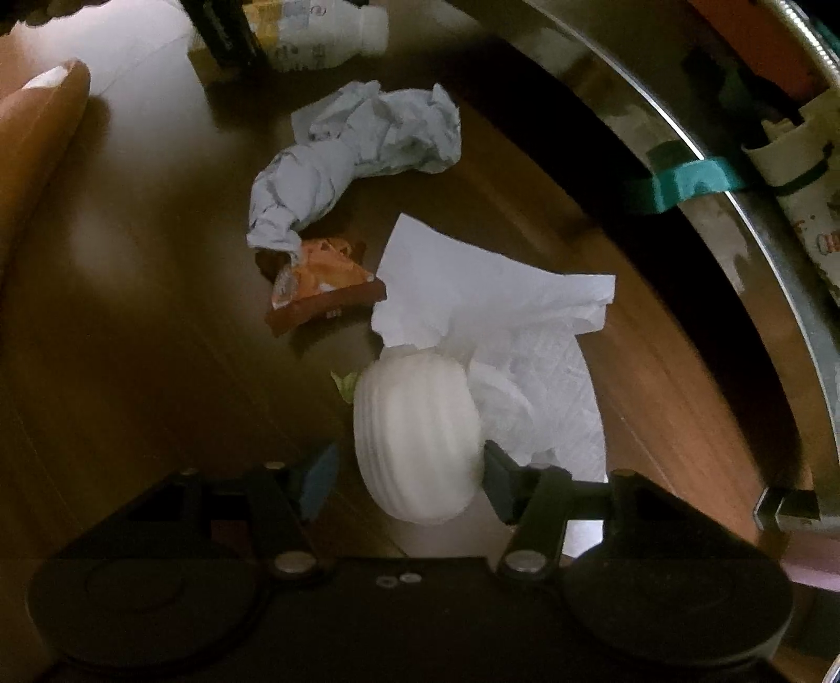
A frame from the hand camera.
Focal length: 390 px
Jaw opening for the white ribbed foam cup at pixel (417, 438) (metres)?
0.045 metres.
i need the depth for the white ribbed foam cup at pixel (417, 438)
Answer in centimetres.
12.5 centimetres.
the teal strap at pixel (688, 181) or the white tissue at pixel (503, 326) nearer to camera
The teal strap.
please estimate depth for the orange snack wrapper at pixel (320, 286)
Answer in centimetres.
16.2 centimetres.
